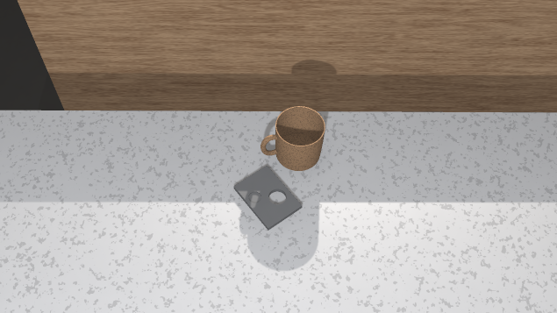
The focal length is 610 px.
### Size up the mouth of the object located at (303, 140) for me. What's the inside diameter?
3 inches

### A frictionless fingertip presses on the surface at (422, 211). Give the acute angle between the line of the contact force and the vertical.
0 degrees

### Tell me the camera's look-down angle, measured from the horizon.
57 degrees

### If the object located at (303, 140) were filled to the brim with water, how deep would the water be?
3 inches

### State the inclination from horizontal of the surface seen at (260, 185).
0 degrees

